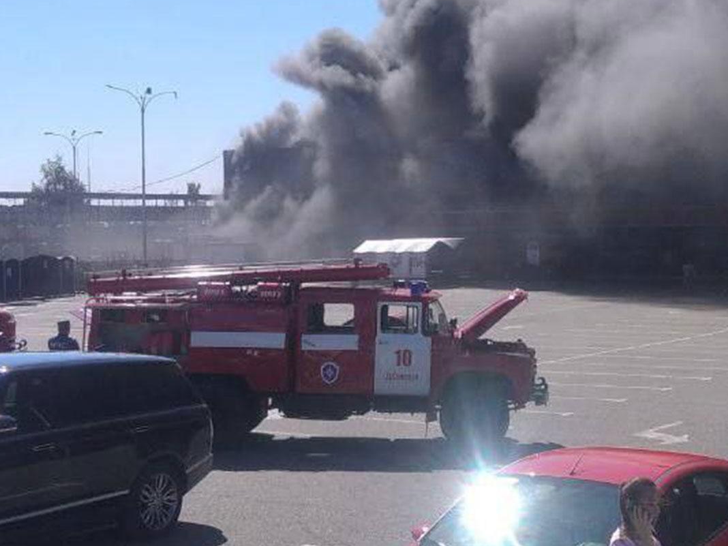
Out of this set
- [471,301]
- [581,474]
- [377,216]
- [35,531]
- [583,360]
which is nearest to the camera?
[581,474]

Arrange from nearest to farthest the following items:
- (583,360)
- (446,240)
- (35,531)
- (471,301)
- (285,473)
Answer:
(35,531) < (285,473) < (583,360) < (471,301) < (446,240)

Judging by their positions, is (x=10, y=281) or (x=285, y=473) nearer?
(x=285, y=473)

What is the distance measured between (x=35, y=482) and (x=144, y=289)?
758 cm

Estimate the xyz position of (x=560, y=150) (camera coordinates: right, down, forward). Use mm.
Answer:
(10371, -6472, 66004)

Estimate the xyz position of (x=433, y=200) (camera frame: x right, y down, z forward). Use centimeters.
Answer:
(427, -446, 7724)

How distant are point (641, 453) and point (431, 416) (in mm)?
8707

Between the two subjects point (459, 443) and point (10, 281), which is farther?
point (10, 281)

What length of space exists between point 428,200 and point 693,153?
19188 millimetres

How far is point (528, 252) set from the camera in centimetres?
6517

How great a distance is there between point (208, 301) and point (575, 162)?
52.1m

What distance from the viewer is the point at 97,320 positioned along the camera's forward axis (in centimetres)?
1628

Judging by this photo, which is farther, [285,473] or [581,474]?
[285,473]

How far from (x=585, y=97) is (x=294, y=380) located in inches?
2061

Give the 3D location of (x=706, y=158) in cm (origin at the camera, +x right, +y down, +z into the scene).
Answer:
(1723, -576, 6295)

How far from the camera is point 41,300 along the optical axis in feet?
179

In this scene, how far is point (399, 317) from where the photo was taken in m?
15.6

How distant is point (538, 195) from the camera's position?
241 feet

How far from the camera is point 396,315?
15.6 meters

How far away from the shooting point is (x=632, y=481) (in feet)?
16.2

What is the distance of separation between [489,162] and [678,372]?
5313 cm

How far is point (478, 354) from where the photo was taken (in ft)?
50.8

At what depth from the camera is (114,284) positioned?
16.7 metres
